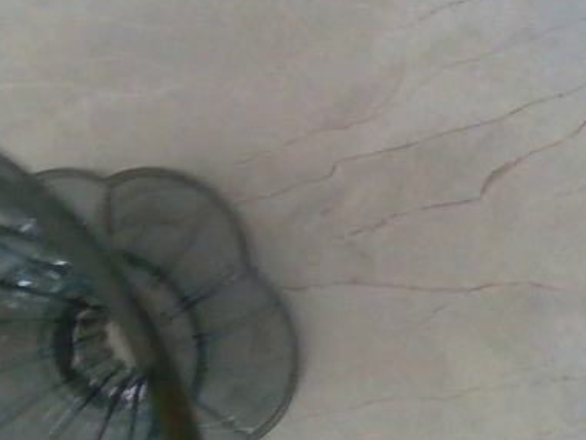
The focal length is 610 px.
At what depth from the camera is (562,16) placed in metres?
0.134

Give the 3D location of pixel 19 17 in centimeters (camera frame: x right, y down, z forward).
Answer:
(-7.3, -5.4, 16.4)

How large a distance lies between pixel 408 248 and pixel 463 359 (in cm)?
3.0

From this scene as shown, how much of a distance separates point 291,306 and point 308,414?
29mm

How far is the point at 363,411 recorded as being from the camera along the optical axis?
0.150 meters

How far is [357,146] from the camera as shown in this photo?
0.146m

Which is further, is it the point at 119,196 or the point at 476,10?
the point at 119,196

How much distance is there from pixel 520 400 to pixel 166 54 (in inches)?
4.77

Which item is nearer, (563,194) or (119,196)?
(563,194)

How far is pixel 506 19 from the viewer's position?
5.39 inches

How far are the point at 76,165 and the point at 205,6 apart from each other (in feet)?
0.176

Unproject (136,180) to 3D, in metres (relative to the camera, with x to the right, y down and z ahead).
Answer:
(-0.041, -0.010, 0.160)

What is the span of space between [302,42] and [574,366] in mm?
99

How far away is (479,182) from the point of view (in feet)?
0.461

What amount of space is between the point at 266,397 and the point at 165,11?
0.333 feet

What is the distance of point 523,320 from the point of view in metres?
0.140

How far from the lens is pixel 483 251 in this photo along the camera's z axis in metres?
0.141

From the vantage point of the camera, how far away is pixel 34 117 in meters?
0.165

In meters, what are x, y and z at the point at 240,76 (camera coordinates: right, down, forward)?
(-0.013, -0.035, 0.151)

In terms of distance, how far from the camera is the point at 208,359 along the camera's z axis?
0.522 feet
